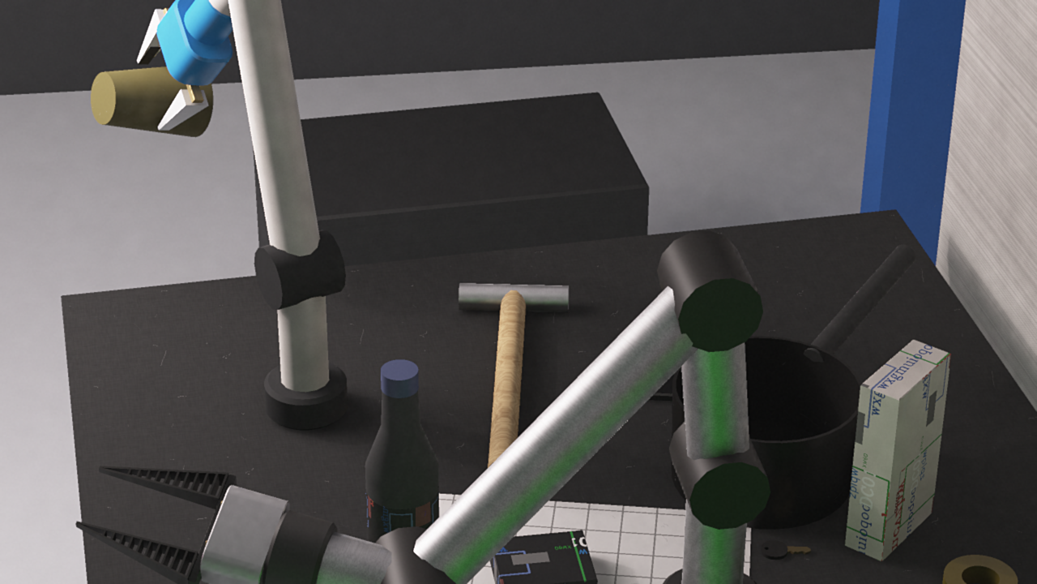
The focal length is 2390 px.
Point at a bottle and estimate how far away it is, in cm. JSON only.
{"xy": [400, 459], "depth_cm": 192.0}
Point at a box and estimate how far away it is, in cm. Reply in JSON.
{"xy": [897, 448], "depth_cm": 201.1}
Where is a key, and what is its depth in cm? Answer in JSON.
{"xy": [781, 550], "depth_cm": 207.6}
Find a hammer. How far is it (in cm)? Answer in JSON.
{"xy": [509, 345], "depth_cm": 231.1}
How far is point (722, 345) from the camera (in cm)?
180.2
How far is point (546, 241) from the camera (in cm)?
332.1
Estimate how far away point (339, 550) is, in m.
1.779
